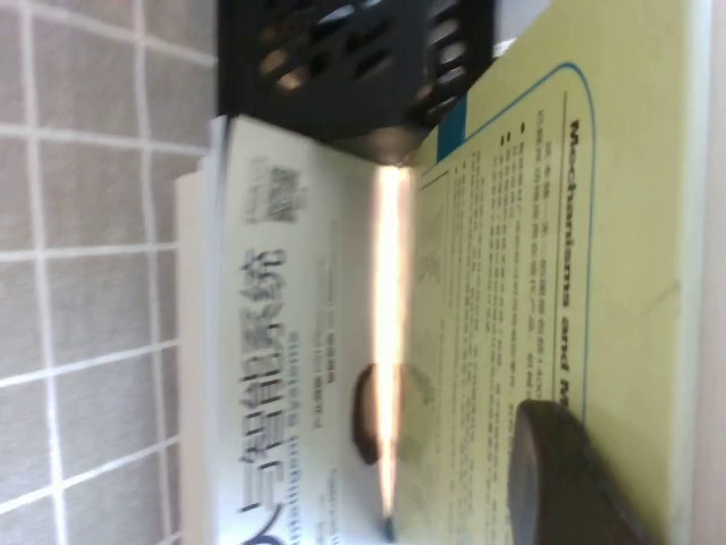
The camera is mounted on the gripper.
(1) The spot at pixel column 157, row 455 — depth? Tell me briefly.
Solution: The depth is 11.1 in.
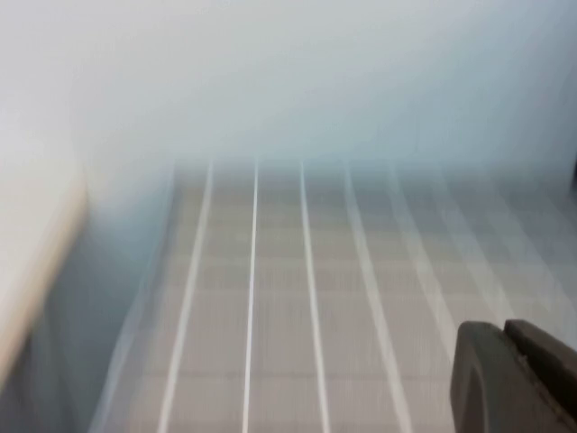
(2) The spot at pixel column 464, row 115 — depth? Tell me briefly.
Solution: The depth is 22.6 in.
